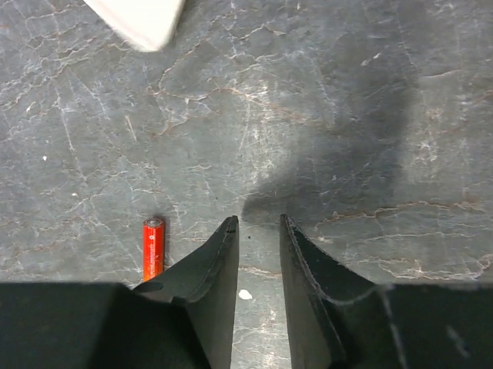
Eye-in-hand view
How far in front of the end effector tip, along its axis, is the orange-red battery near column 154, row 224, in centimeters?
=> 1.1 centimeters
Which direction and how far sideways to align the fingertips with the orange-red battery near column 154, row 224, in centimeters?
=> 5.4 centimeters left
